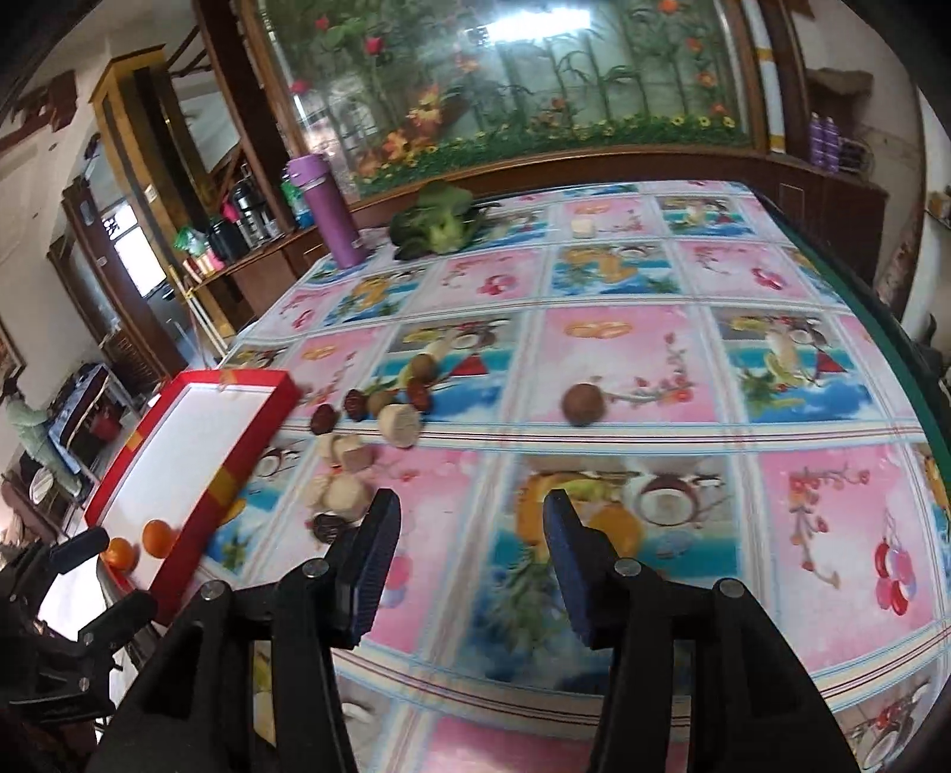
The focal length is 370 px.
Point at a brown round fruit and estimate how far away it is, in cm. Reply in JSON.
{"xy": [582, 404], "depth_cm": 20.4}
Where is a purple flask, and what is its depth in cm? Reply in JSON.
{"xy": [312, 175], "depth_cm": 46.6}
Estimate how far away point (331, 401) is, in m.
0.31
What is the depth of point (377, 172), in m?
1.24
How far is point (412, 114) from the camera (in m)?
1.03
